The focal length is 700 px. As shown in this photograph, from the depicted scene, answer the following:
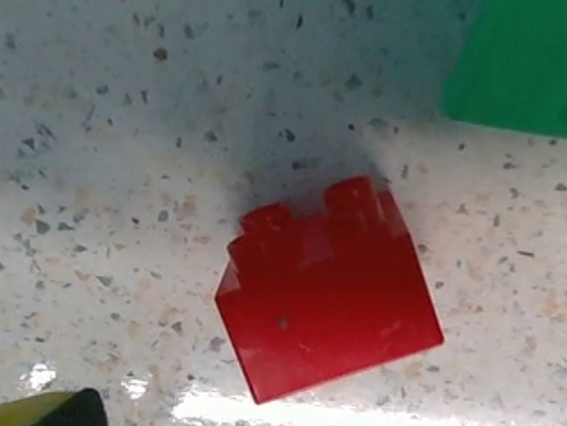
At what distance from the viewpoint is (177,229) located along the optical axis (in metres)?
0.14

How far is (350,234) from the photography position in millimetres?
114

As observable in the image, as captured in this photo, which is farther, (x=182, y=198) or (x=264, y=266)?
(x=182, y=198)

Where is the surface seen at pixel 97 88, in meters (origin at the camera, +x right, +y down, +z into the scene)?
(-0.034, -0.023, 0.132)

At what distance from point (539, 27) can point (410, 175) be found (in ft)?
0.18

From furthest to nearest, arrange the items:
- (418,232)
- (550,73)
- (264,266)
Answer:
(418,232), (264,266), (550,73)

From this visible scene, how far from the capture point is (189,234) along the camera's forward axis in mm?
138

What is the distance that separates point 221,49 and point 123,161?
28 mm

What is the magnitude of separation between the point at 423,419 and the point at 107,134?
0.09m

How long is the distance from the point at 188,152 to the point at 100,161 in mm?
16

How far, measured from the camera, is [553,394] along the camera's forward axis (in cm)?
14.3

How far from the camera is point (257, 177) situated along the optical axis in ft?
0.44

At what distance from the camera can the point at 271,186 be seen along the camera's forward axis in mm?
135

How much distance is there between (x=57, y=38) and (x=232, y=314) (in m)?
0.06

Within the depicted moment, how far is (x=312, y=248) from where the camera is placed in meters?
0.11

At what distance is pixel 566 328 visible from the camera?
13.9 centimetres

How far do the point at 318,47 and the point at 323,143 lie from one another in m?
0.02

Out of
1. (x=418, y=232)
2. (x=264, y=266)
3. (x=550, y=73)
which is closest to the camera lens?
(x=550, y=73)

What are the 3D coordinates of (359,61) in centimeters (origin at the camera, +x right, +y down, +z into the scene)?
(1.4, -2.8, 12.8)

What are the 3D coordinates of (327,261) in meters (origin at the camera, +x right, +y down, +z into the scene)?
(0.007, 0.008, 0.112)

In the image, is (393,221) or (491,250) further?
(491,250)

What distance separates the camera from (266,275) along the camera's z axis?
11.4 cm

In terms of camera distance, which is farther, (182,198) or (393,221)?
(182,198)
